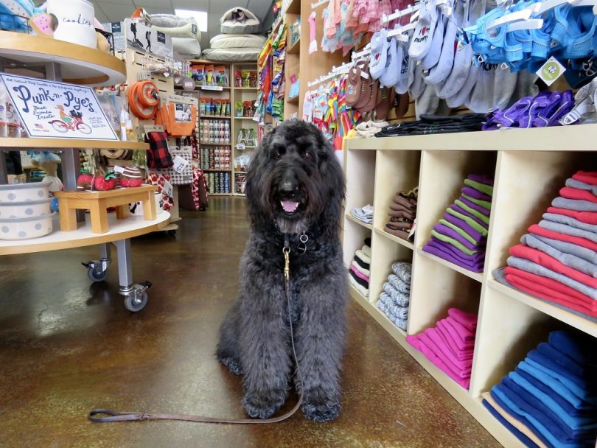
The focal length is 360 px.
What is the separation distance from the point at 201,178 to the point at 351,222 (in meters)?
3.75

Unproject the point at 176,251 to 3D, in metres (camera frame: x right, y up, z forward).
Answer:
(-1.17, -0.26, 3.49)

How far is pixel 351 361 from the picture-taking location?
171cm

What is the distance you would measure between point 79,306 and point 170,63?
10.3 feet

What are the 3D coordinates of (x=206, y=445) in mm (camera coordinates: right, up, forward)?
(-300, -723, 1189)

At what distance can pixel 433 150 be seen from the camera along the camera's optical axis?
1.59 meters

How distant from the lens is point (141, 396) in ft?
4.72

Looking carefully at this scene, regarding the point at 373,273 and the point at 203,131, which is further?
the point at 203,131

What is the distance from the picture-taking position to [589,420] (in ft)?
3.31

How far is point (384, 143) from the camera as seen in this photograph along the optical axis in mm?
1956

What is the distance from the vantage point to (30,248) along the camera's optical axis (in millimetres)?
1503

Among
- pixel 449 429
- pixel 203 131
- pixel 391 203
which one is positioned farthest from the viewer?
pixel 203 131

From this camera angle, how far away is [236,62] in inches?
283

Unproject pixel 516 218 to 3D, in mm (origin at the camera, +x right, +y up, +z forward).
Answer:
(729, 18, 1219)

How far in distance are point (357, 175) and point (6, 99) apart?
191 cm

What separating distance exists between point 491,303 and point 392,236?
703mm

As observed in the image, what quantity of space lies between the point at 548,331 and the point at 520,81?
998 millimetres

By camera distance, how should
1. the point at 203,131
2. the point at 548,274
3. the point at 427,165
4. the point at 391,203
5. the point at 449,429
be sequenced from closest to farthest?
the point at 548,274
the point at 449,429
the point at 427,165
the point at 391,203
the point at 203,131

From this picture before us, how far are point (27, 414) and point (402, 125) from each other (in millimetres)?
1988

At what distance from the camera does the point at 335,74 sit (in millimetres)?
2867

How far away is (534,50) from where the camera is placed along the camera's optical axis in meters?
1.13

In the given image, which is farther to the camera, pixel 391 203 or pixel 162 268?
pixel 162 268

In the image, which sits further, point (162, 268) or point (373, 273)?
point (162, 268)
